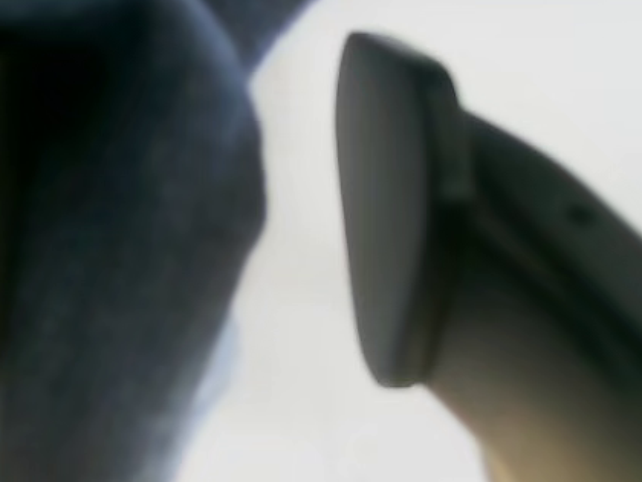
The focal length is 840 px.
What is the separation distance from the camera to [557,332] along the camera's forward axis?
0.252 ft

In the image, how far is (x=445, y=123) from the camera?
8.8 centimetres

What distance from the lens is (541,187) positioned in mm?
87

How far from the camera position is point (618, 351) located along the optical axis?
0.070 metres

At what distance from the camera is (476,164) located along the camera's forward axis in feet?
0.289

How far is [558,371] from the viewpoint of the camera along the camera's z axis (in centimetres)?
7.8

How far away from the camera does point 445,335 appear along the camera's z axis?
0.313ft
